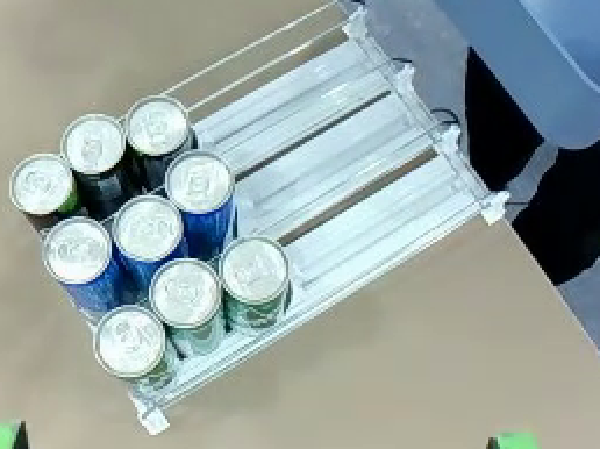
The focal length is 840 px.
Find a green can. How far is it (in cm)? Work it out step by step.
Location: (252, 266)
Edges: (222, 283), (289, 283)
Apparent size = 289 - 222 = 67 px
Actual size ≈ 4.8 cm
Depth = focal length · actual size / apparent size = 840 · 4.8 / 67 = 60.2 cm
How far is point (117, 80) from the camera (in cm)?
80.9
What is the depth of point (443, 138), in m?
0.77
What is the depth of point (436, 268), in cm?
74.0
